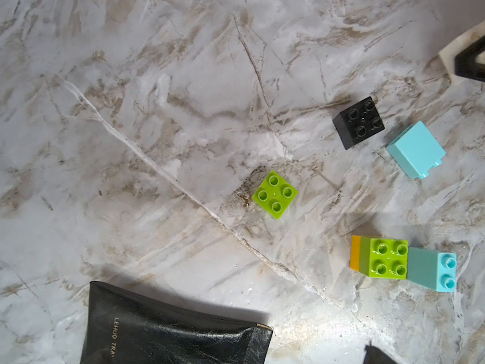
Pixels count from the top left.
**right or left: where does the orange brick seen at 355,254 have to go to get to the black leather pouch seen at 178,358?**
left

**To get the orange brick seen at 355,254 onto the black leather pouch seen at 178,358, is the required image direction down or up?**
down

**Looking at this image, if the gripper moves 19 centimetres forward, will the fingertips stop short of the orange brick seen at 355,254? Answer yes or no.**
no

